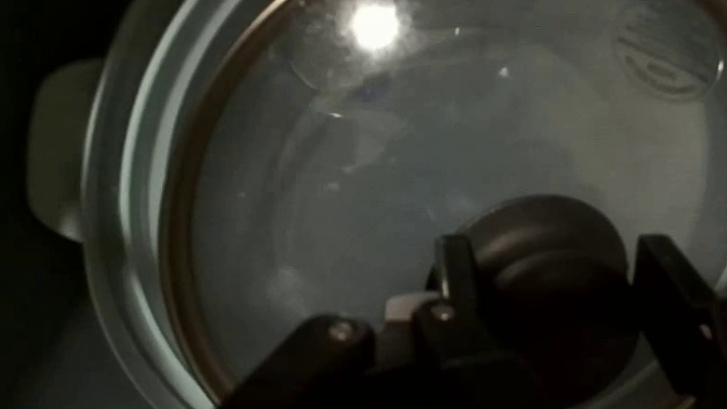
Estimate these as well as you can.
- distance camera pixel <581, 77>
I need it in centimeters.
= 19.3
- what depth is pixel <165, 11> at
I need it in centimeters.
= 17.6
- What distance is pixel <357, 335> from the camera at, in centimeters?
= 11.7
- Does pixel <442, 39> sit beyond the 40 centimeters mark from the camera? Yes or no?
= no
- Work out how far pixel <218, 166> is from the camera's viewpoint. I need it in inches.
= 7.4
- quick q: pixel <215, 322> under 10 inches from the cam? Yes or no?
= yes
